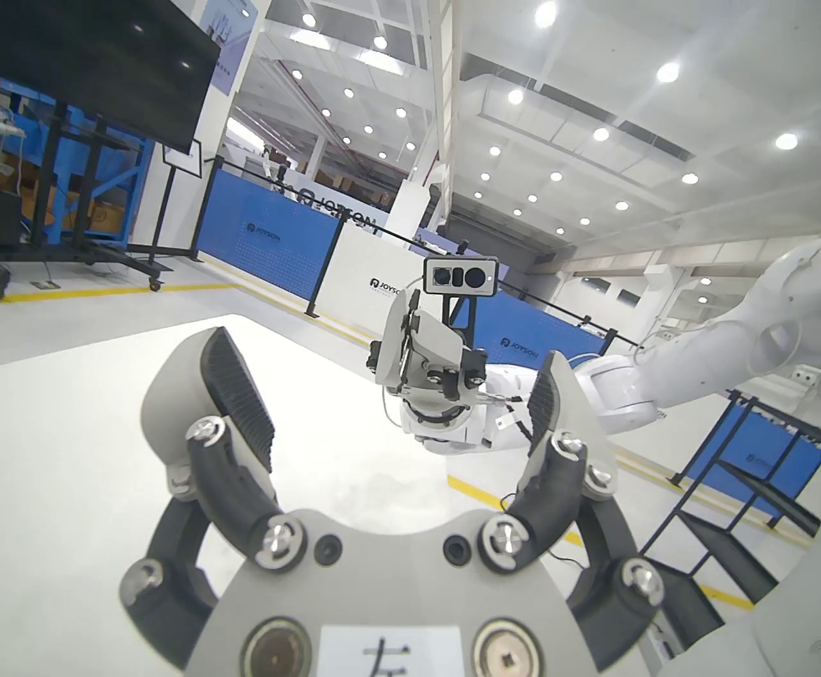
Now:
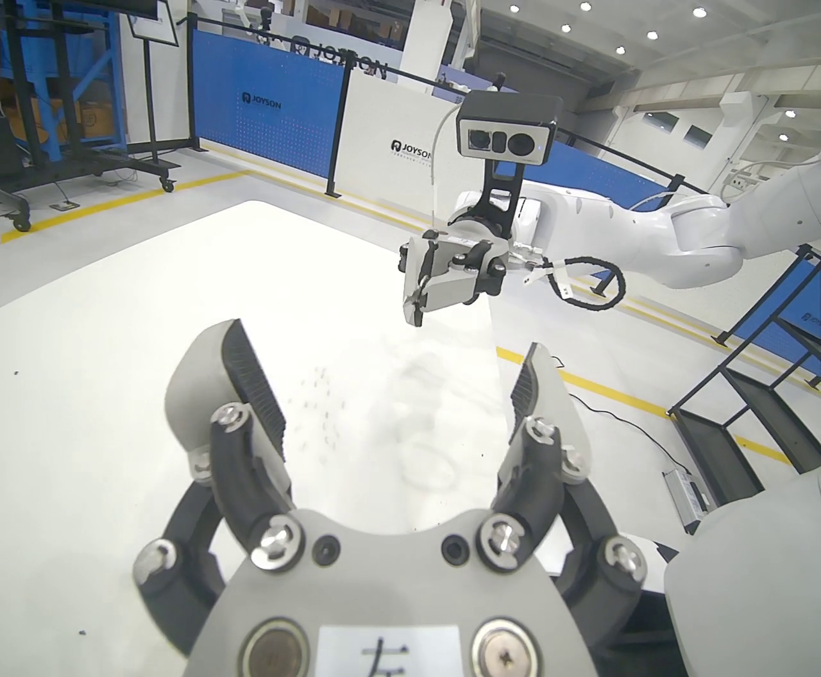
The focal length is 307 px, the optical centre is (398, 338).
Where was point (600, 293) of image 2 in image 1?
hidden
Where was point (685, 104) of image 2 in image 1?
[615, 272]
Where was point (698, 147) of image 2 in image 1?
[629, 306]
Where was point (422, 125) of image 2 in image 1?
[398, 271]
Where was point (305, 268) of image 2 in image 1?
[268, 384]
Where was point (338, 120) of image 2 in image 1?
[328, 257]
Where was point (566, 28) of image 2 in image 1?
[517, 212]
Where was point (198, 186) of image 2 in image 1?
[185, 291]
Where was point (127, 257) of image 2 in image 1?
[95, 353]
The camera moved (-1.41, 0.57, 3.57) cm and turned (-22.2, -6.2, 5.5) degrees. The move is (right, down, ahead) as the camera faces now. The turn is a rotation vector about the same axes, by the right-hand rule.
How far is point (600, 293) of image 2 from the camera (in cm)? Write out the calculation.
Same point in image 1: hidden, so can't triangulate
Depth ≈ 323.0 cm
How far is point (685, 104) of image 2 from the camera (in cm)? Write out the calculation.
Same point in image 1: (615, 272)
Lens distortion: too large to triangulate
Depth ≈ 391.7 cm
